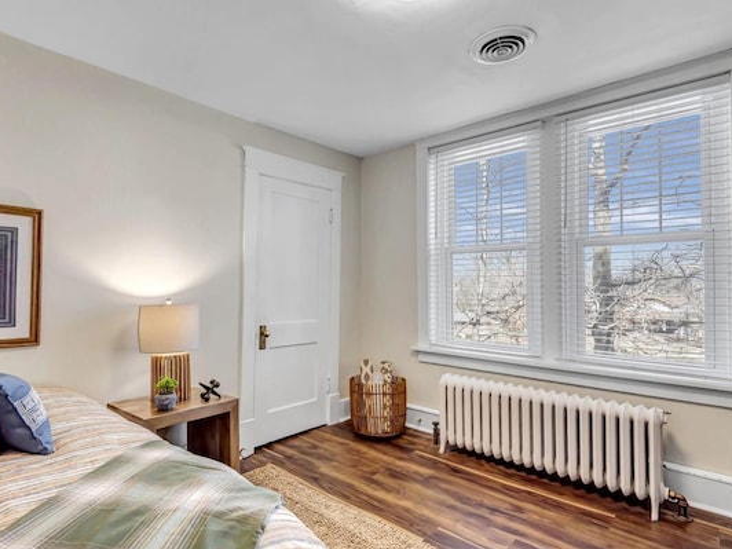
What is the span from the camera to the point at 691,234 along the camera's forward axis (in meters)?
2.44

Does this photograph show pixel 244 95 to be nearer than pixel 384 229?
Yes

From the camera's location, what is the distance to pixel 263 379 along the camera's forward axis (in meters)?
3.15

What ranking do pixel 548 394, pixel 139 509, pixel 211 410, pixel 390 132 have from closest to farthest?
1. pixel 139 509
2. pixel 211 410
3. pixel 548 394
4. pixel 390 132

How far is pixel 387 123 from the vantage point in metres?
3.18

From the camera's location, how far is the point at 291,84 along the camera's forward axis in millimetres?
2533

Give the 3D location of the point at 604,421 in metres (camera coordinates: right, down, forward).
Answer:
(1.37, 0.85, 2.49)

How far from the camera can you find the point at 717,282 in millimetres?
2357

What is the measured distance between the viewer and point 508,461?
112 inches

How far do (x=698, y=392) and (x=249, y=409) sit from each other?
2751 millimetres

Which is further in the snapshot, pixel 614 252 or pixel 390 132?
pixel 390 132

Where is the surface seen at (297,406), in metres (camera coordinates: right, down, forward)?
(-0.57, 1.09, 3.40)

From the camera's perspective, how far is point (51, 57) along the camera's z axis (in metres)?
2.13

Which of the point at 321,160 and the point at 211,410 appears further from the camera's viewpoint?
the point at 321,160

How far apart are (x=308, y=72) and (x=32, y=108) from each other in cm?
145

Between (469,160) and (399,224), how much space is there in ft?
2.57

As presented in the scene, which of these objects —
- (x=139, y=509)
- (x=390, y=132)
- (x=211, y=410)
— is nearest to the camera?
(x=139, y=509)

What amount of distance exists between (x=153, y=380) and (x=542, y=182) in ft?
9.09

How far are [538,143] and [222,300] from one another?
245 centimetres

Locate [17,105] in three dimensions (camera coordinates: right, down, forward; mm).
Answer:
(-1747, -846, 2012)

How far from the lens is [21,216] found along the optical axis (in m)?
1.99

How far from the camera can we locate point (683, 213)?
2467 millimetres

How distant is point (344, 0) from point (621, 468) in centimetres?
274
